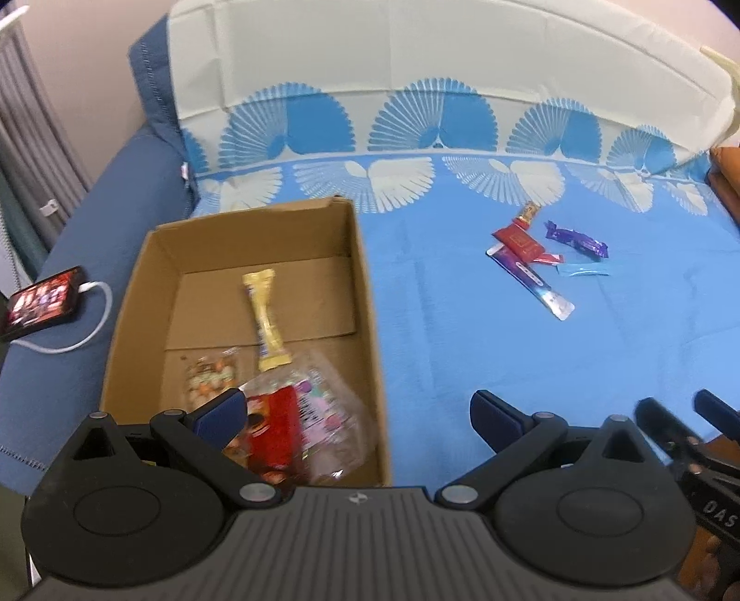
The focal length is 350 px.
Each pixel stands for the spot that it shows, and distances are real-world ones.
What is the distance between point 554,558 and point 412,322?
1.361 ft

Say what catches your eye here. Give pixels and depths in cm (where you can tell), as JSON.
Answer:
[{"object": "light blue stick", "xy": [582, 268], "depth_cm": 48.1}, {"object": "gold bar", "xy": [264, 319], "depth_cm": 39.0}, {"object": "open cardboard box", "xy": [365, 296], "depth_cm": 33.7}, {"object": "purple bar", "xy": [576, 238], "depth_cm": 49.4}, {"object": "red packet", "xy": [518, 242], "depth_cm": 51.1}, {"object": "phone", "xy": [41, 302]}]

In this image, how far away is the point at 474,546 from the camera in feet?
0.146

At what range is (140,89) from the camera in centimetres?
44.8

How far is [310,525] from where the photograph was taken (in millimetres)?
51

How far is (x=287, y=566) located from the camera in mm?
41

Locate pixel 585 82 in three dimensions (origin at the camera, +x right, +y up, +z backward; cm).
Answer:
(48.3, 48.8, -50.0)

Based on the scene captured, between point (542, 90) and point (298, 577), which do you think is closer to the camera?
point (298, 577)

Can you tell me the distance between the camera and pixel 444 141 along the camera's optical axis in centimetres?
61.9

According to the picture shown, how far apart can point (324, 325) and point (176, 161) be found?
1.426ft

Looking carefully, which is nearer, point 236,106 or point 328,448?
point 328,448

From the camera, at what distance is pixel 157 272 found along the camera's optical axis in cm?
40.2

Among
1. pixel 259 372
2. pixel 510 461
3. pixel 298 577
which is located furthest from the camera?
pixel 259 372

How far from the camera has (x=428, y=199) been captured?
578mm

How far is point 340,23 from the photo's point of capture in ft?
1.438

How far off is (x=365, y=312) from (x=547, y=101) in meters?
0.618

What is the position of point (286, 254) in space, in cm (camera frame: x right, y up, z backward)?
(-10.4, 7.6, -46.8)

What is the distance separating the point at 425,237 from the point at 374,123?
0.842ft
